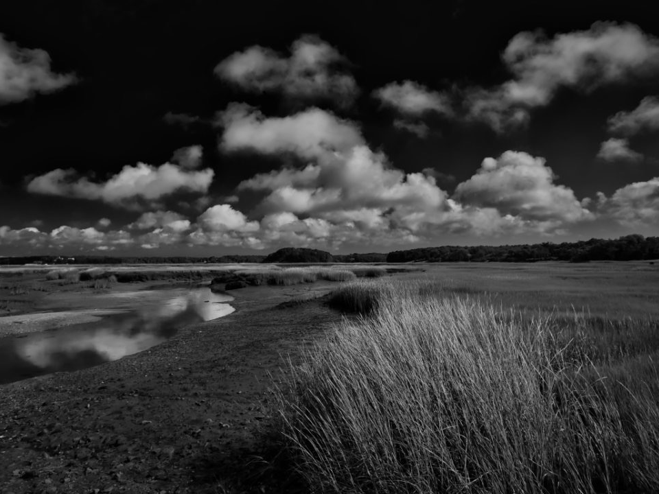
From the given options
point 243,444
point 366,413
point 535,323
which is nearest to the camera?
point 366,413

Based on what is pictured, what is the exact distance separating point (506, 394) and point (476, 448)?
579mm

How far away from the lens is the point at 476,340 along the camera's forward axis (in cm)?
462

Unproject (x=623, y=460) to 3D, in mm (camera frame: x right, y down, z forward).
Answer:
(2453, 1790, 2900)

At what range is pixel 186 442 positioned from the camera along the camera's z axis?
579 centimetres

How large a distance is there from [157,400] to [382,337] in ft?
18.0

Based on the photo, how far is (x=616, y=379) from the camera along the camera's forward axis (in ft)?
14.4

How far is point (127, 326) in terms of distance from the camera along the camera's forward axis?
60.7 feet

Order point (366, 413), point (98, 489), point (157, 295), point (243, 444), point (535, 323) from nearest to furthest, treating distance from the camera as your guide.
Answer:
point (366, 413)
point (98, 489)
point (243, 444)
point (535, 323)
point (157, 295)

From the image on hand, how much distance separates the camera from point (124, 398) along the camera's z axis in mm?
7938

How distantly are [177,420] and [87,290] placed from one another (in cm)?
4014

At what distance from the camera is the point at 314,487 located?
12.2 feet

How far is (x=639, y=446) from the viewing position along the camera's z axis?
3102 millimetres

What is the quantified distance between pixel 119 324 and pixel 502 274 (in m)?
32.2

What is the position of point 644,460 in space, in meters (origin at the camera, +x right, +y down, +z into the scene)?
(2.42, 1.65, 2.67)

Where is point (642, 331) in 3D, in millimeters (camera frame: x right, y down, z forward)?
(6771, 1850, 7522)

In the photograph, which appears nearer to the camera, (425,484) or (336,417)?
(425,484)

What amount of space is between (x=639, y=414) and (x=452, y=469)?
2.32 m

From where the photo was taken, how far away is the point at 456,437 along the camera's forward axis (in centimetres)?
326

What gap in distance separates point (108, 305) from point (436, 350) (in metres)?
29.1

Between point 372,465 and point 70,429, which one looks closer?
point 372,465

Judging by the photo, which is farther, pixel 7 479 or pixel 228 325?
pixel 228 325

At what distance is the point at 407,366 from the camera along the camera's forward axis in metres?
4.63
